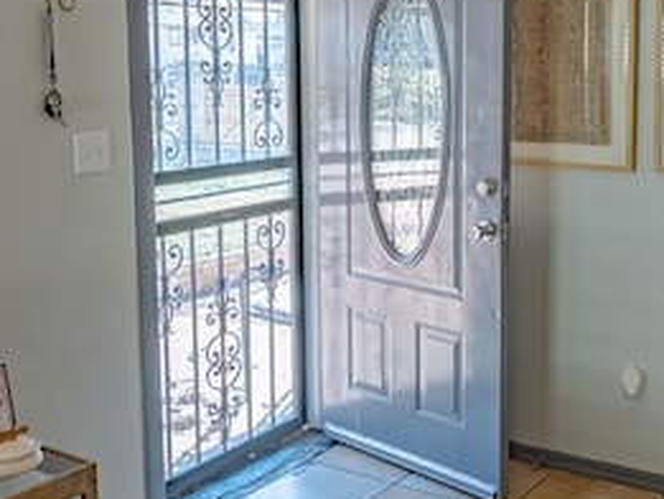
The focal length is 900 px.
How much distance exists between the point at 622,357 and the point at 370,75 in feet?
4.25

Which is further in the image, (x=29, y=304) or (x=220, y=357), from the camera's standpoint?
(x=220, y=357)

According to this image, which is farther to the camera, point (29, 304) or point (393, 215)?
point (393, 215)

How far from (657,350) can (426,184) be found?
3.07 ft

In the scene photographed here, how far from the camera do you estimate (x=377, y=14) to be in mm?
3058

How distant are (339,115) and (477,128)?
0.62m

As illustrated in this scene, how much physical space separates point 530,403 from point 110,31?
1.92 metres

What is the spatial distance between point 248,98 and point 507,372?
132 cm

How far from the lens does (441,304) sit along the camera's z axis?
306 centimetres

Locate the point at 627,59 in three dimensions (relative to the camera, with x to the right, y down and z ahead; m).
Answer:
(0.96, -0.61, 2.80)

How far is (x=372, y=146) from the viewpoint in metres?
3.18

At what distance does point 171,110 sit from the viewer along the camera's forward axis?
3.00 metres

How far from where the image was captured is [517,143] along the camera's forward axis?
10.2 ft

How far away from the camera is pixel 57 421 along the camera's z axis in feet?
8.54

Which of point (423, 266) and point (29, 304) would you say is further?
point (423, 266)

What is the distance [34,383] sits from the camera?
8.30ft

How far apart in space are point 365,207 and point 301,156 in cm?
41

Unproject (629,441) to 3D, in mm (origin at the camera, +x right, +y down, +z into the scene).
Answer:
(1014, 646, 3063)

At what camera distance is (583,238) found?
3.00m

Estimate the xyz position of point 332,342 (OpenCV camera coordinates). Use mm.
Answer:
(10, 341, 3488)

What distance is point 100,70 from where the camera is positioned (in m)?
2.55
